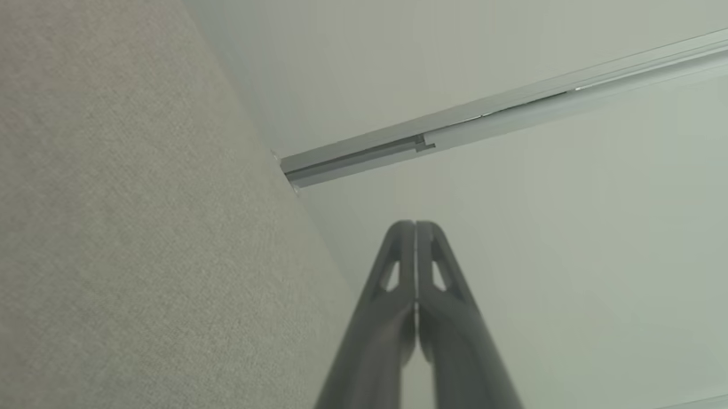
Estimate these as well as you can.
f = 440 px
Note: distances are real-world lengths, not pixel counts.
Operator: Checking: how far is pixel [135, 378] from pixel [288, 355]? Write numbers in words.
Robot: Fourteen centimetres
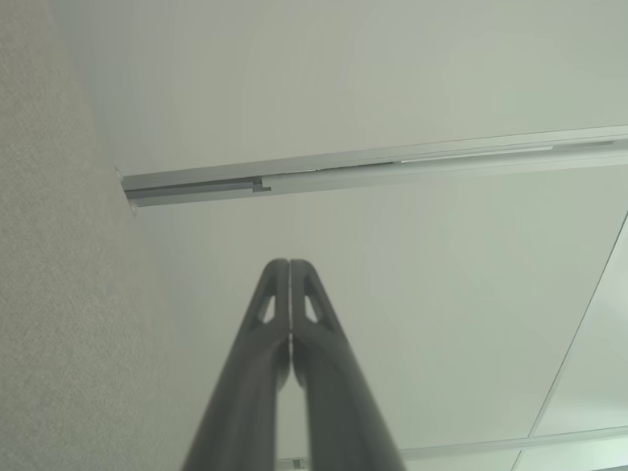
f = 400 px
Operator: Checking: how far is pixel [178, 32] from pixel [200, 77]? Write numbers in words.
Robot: Seven centimetres
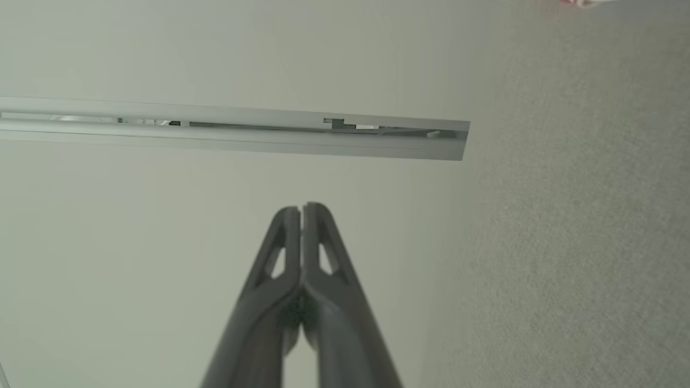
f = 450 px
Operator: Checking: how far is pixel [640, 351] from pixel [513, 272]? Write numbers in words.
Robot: Twelve centimetres
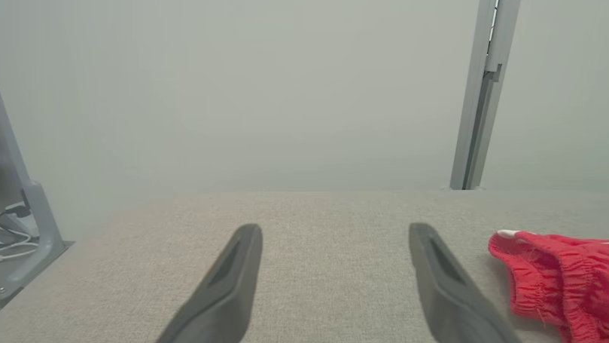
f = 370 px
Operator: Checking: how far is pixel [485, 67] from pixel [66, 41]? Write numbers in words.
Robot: Seventy-eight centimetres
